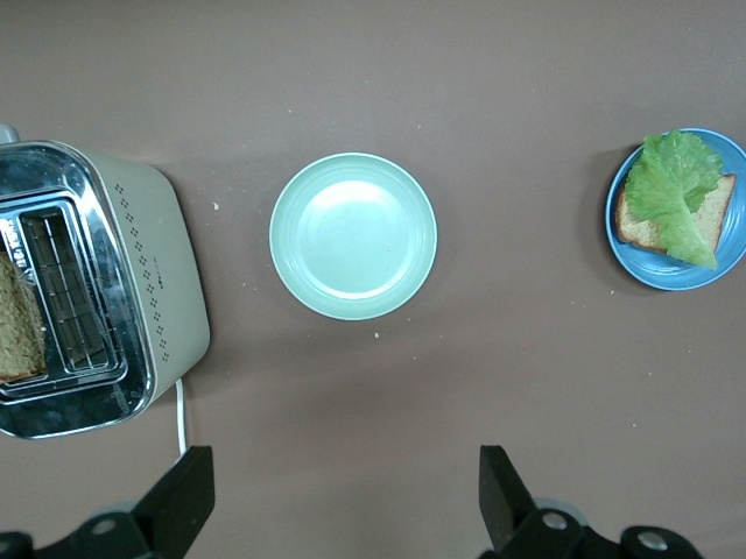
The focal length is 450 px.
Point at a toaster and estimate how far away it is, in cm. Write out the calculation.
Position in the image: (97, 243)
Edge pixels: (104, 156), (104, 425)
Span in pixels = 425 - 156 = 269 px
True span ≈ 23.8 cm
Distance = focal length · true span / span in pixels = 450 · 23.8 / 269 = 39.8 cm
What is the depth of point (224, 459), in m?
0.594
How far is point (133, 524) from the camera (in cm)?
10.5
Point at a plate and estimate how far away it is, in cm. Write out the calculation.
Position in the image: (353, 232)
Edge pixels: (269, 236), (436, 236)
Span in pixels = 436 - 269 = 167 px
True span ≈ 19.9 cm
Distance = focal length · true span / span in pixels = 450 · 19.9 / 167 = 53.6 cm
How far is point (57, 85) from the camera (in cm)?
52.0
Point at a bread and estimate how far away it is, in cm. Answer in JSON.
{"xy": [641, 233], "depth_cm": 55.1}
